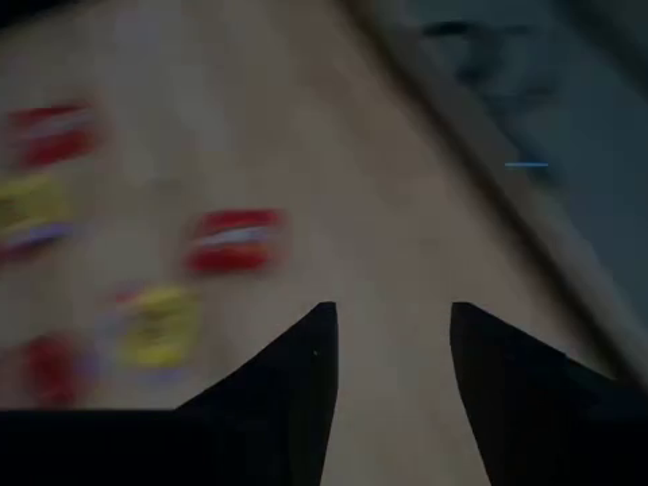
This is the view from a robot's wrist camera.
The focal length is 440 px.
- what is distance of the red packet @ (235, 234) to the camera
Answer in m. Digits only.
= 0.400
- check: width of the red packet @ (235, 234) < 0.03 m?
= No
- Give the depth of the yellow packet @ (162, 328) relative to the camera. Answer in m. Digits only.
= 0.375
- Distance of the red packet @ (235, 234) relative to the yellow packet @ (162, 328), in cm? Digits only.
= 10.2
